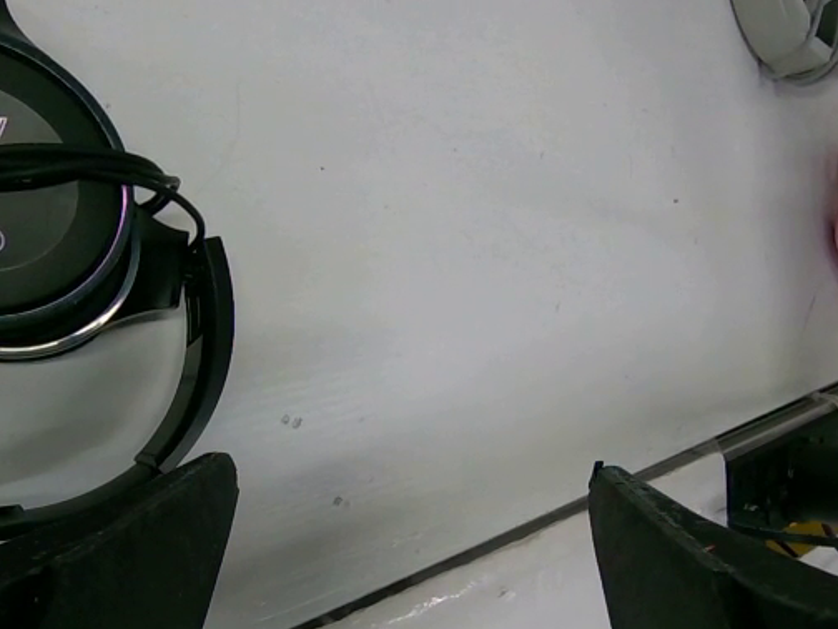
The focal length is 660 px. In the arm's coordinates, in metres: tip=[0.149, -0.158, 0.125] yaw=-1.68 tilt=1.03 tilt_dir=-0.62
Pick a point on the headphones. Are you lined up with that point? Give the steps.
Headphones: at (34, 252)
Spot straight below the gripper: (216, 434)
Error right in the image ≈ -0.067 m
Error up in the image ≈ 0.051 m
Image right, in the arm's axes = (cos(yaw), sin(yaw)) = (cos(-1.68), sin(-1.68)) = (-0.109, -0.994)
Image up, in the arm's axes = (-sin(yaw), cos(yaw)) = (0.994, -0.109)
Move = error right × image right + error up × image up = -0.067 × (-0.109, -0.994) + 0.051 × (0.994, -0.109) = (0.058, 0.061) m
Goal = tip + move = (0.149, -0.158) + (0.058, 0.061) = (0.207, -0.097) m
Distance to move = √(0.058² + 0.061²) = 0.084 m
Lined up (within 0.02 m)? 0.084 ≥ 0.02, so no
